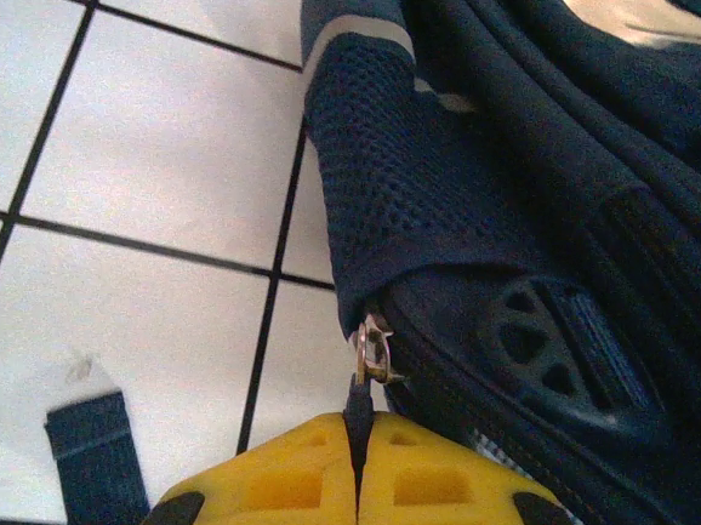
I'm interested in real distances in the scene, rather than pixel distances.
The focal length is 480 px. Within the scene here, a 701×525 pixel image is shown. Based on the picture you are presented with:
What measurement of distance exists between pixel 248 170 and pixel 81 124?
0.222ft

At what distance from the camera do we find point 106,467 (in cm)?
16.2

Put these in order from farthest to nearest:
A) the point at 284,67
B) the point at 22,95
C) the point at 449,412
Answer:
1. the point at 284,67
2. the point at 22,95
3. the point at 449,412

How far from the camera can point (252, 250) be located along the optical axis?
0.20m

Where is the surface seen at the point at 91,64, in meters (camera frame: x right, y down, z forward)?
(-0.108, -0.082, 0.196)

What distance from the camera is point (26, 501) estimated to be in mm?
153

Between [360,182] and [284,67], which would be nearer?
[360,182]

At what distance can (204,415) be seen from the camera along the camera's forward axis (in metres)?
0.18

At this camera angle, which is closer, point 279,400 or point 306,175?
point 279,400

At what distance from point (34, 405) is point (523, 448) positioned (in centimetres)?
16.2

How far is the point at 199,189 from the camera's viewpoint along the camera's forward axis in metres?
0.20

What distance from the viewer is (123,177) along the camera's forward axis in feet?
0.62

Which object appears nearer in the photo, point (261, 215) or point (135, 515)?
point (135, 515)

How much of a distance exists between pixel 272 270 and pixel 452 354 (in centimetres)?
12.7

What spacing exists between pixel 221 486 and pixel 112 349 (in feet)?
0.42

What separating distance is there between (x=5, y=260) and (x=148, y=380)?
0.220 ft

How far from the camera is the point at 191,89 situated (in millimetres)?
207

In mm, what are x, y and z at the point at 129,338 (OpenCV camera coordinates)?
(-82, 28, 175)

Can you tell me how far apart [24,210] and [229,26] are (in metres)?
0.12

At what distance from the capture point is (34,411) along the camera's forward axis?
0.16m

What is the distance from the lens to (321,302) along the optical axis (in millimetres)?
201

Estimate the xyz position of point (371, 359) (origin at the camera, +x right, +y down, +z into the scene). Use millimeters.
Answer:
(4, 19, 93)

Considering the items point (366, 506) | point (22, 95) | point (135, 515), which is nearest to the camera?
point (366, 506)
